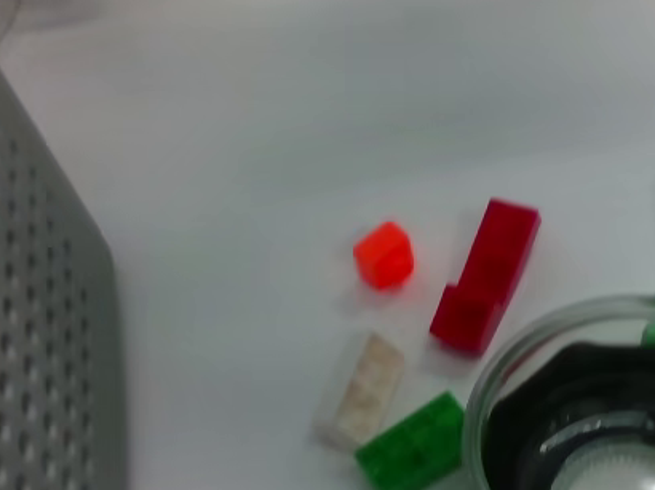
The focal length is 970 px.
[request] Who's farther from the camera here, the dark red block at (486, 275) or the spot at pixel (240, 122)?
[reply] The spot at pixel (240, 122).
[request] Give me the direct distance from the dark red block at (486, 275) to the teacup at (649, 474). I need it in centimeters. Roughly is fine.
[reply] 7 cm.
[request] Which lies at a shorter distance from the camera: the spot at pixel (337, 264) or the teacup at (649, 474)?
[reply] The teacup at (649, 474).
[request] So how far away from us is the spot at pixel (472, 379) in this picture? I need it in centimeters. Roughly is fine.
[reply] 28 cm.
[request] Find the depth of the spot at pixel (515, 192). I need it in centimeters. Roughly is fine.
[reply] 31 cm.
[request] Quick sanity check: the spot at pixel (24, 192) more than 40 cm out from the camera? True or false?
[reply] False.
